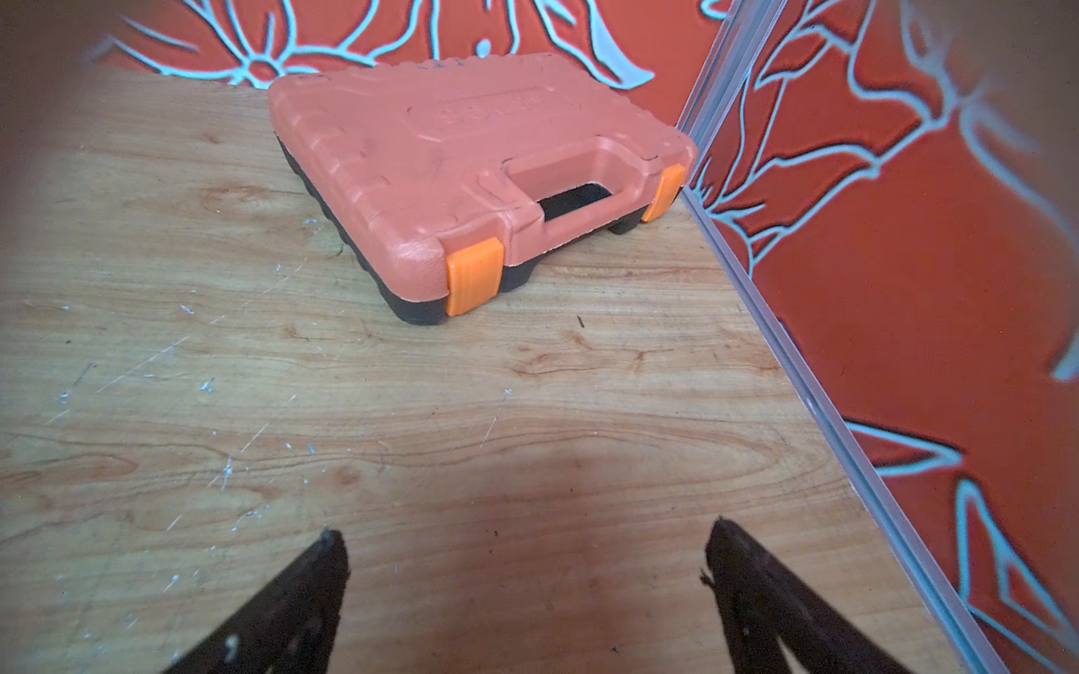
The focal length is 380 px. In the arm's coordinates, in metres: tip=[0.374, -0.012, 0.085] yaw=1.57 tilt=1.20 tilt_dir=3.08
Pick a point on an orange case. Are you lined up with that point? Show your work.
Orange case: pixel (436, 153)
Going straight down, the gripper lands at: (498, 596)
Error right in the picture ≈ -0.057 m
Error up in the picture ≈ 0.197 m
Picture right, in the arm's axes = (cos(yaw), sin(yaw)) = (cos(1.57), sin(1.57)) = (0.001, 1.000)
Picture up, in the arm's axes = (-sin(yaw), cos(yaw)) = (-1.000, 0.001)
Move = error right · picture right + error up · picture up = -0.057 · (0.001, 1.000) + 0.197 · (-1.000, 0.001) = (-0.197, -0.057) m
New position = tip + move = (0.374, -0.012) + (-0.197, -0.057) = (0.177, -0.069) m
Length of the move = √((-0.197)² + (-0.057)²) = 0.205 m
Lined up (within 0.02 m)? 0.205 ≥ 0.02, so no
